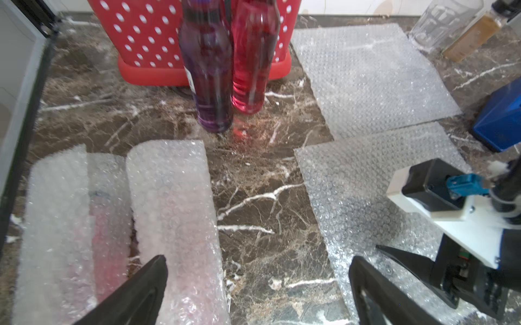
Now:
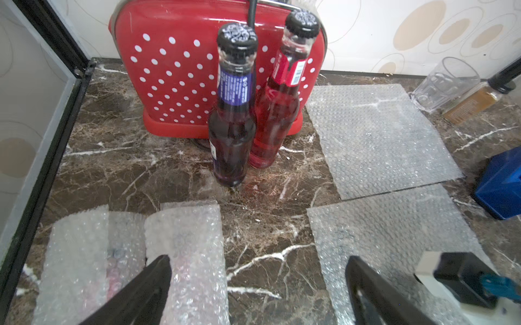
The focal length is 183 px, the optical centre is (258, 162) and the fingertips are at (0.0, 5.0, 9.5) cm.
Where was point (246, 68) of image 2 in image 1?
out of view
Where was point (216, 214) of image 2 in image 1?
[199, 148]
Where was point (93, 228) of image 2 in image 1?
[71, 166]
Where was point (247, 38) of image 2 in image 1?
out of view
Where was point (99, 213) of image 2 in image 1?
[76, 151]
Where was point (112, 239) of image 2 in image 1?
[93, 177]
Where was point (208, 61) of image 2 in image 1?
out of view
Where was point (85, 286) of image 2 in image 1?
[68, 219]
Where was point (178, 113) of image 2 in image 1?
[153, 53]
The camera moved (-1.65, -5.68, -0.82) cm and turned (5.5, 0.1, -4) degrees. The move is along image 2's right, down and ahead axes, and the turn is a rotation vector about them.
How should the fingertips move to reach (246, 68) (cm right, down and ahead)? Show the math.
Match in image 1: out of view, so can't triangulate
Estimated depth ≈ 12.9 cm
Right of the camera ≈ -0.9 cm
Down from the camera ≈ -6.3 cm
From the fingertips = (right, down, depth) - fingertips = (-0.9, -6.3, 12.9) - (0.0, 5.0, 9.5) = (-0.9, -11.3, 3.4) cm
Between the fingers? no
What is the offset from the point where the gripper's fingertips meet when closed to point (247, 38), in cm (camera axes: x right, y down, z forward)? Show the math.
Match in image 1: out of view, so can't triangulate
Estimated depth ≈ 11.9 cm
Right of the camera ≈ -0.7 cm
Down from the camera ≈ -7.6 cm
From the fingertips = (right, down, depth) - fingertips = (-0.7, -7.6, 11.9) - (0.0, 5.0, 9.5) = (-0.7, -12.6, 2.4) cm
Between the fingers? no
